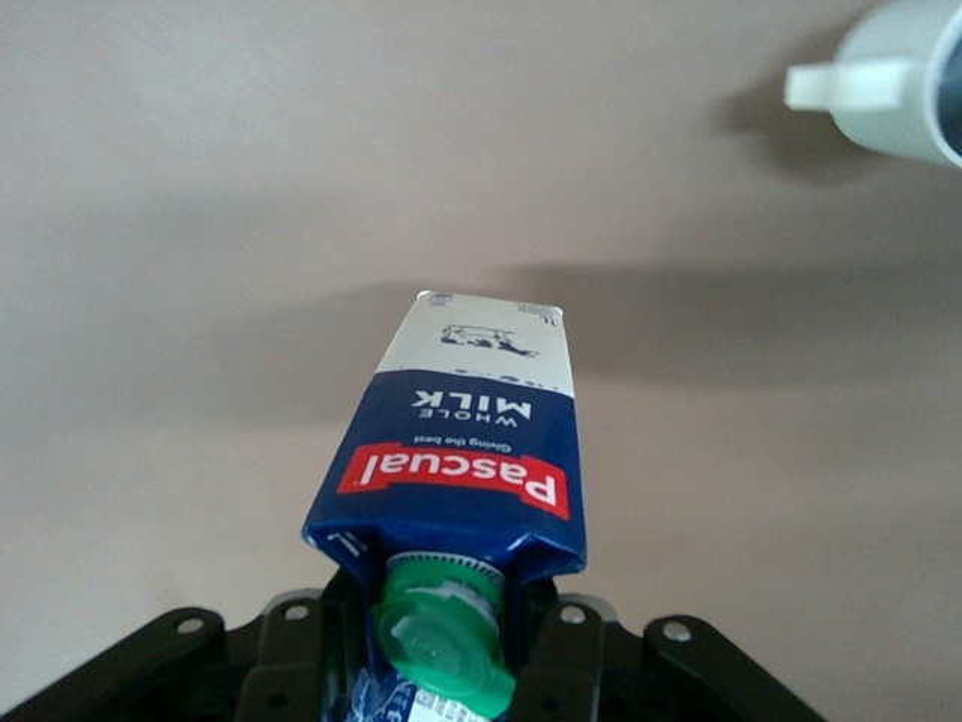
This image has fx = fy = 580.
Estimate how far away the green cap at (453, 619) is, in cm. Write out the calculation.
Real span: about 3.2 cm
Endpoints: (428, 691), (475, 560)
Span in the image = sqrt((475 - 428)^2 + (691 - 560)^2) = 139 px
Distance from the camera = focal length * real span / span in the image = 580 * 3.2 / 139 = 13.4 cm
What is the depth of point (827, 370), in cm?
39.1
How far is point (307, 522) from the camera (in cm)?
13.2
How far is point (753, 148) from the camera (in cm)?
33.5
